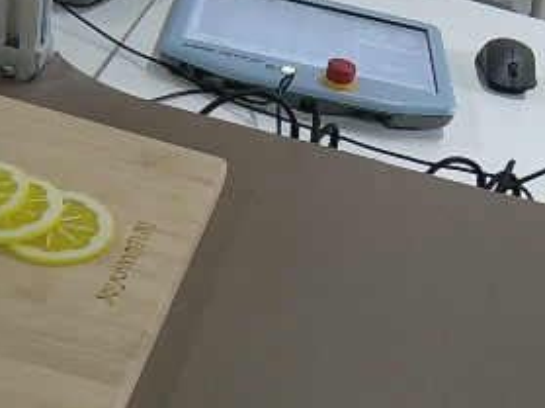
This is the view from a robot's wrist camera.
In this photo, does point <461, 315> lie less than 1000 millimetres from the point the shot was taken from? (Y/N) Y
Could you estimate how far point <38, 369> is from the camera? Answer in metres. 0.395 metres
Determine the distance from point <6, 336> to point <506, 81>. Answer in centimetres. 75.2 centimetres
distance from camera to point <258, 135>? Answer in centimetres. 62.8 centimetres
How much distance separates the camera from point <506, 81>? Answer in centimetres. 102.2 centimetres
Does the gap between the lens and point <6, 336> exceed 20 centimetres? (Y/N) Y
